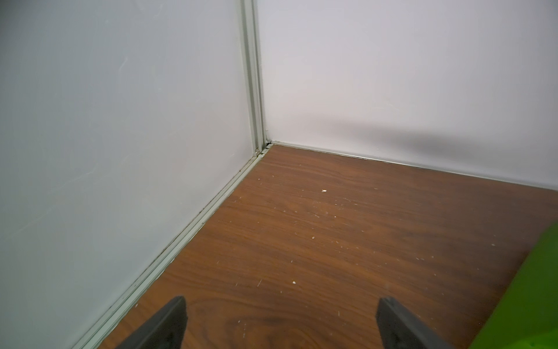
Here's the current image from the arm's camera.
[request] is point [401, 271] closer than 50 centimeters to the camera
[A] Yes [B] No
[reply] [A] Yes
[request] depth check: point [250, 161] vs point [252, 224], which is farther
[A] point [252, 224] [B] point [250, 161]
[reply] [B] point [250, 161]
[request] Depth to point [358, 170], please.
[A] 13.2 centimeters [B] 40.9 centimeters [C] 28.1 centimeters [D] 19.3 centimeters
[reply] [B] 40.9 centimeters
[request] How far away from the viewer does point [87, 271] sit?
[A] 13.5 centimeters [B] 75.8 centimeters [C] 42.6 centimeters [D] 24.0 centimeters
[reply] [D] 24.0 centimeters
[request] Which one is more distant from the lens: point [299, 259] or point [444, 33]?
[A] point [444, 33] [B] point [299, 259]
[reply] [A] point [444, 33]
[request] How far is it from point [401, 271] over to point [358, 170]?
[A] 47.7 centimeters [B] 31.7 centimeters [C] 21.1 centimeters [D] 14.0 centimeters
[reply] [C] 21.1 centimeters
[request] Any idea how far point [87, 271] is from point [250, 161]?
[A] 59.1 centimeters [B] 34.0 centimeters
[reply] [B] 34.0 centimeters
